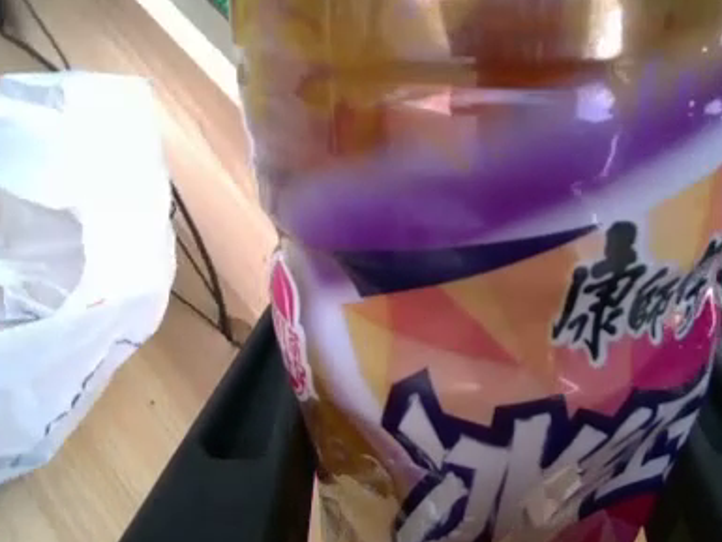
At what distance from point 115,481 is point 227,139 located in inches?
13.27

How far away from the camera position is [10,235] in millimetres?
379

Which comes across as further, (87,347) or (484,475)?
(87,347)

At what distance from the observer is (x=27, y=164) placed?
376 millimetres

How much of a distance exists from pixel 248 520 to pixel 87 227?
32.0cm

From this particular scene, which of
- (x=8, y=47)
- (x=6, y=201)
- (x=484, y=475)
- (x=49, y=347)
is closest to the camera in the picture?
(x=484, y=475)

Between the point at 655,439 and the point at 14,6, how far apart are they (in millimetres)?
816

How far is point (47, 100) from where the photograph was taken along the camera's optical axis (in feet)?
1.213

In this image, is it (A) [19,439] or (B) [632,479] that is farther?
(A) [19,439]

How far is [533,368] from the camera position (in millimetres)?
65

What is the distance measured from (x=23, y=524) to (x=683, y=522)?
10.83 inches

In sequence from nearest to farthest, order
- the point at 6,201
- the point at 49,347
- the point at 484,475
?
1. the point at 484,475
2. the point at 49,347
3. the point at 6,201

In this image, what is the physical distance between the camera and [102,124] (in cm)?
35.0

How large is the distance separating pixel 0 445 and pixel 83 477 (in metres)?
0.056

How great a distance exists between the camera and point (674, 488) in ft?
0.261

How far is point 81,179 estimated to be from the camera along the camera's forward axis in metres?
0.365

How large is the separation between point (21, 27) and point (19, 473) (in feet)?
1.929

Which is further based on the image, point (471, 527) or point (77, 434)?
point (77, 434)

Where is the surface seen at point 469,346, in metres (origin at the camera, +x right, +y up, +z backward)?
(0.012, -0.008, -0.064)

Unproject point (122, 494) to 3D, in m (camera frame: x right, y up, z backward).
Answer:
(-0.116, -0.110, -0.309)

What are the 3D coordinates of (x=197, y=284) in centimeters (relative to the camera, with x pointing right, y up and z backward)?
(-13.6, -1.2, -53.7)

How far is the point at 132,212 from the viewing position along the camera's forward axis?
338mm

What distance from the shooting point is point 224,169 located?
569 mm
